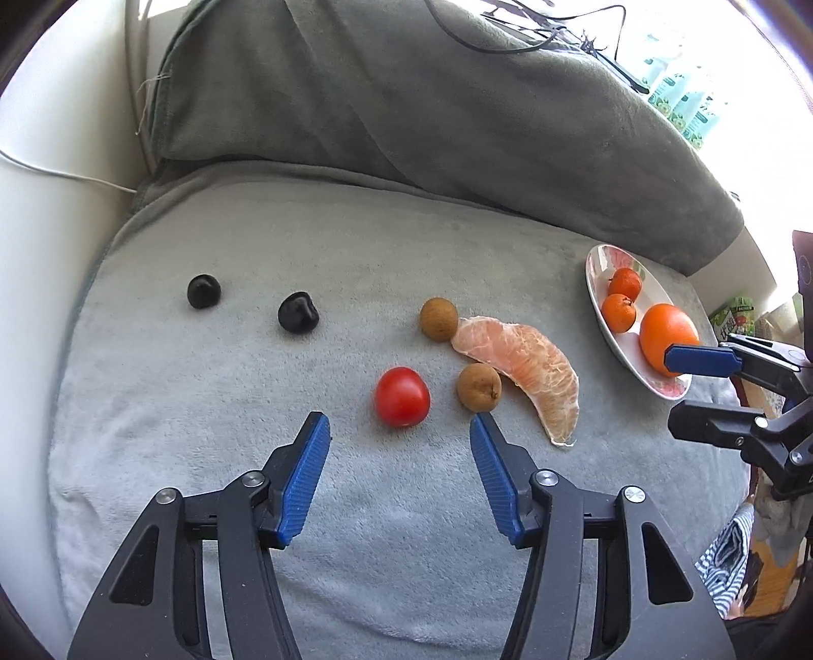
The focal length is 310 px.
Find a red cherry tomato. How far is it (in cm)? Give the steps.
Pixel: (402, 396)
Edge pixels: (402, 366), (402, 428)
Apparent size = 428 - 366 = 62 px
Physical size ≈ 3.1 cm
Depth = focal length × physical size / apparent size = 310 × 3.1 / 62 = 15.5 cm
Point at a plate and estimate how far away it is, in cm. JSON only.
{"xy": [594, 274], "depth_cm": 24.3}
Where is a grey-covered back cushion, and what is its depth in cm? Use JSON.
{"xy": [406, 102], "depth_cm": 18.2}
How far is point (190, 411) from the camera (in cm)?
13.4
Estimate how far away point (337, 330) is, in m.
0.179
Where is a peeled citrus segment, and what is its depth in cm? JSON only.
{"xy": [523, 366], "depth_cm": 17.8}
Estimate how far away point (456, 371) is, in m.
0.184
